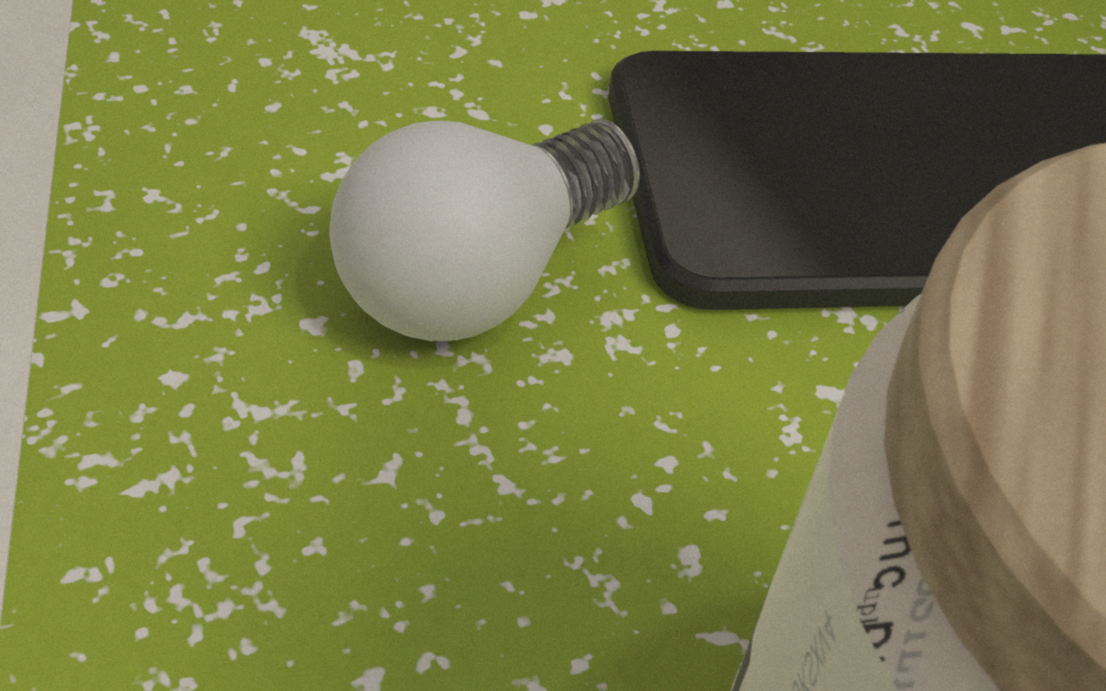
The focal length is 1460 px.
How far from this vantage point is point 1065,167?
0.140 m

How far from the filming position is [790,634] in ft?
0.479

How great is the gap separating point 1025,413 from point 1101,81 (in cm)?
24.0

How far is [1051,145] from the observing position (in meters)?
0.313

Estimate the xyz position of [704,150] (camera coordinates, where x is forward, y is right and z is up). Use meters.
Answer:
(0.300, 0.031, 0.040)

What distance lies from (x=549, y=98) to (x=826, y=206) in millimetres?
67

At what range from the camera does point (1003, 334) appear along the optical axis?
12.4 centimetres

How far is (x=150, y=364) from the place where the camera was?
257 mm

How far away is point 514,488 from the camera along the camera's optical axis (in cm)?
24.7

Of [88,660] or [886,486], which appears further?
[88,660]

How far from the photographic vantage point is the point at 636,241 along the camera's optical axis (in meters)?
0.292

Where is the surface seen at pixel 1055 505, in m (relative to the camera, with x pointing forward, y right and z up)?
(0.112, 0.038, -0.012)

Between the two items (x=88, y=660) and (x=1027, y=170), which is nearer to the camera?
(x=1027, y=170)

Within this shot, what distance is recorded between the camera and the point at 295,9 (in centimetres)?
33.3

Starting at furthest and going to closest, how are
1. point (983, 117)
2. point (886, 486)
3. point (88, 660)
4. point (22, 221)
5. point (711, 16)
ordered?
point (711, 16) > point (983, 117) > point (22, 221) > point (88, 660) > point (886, 486)

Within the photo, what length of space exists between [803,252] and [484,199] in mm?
72

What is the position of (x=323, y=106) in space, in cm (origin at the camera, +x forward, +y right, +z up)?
(31.0, -4.9, 5.1)

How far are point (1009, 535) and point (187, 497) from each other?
0.523 ft

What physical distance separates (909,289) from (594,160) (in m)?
0.067

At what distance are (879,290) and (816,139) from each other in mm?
42

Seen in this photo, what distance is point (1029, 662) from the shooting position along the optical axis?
4.36 inches

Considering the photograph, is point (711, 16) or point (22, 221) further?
point (711, 16)

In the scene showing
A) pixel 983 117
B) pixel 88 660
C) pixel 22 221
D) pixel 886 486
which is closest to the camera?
pixel 886 486
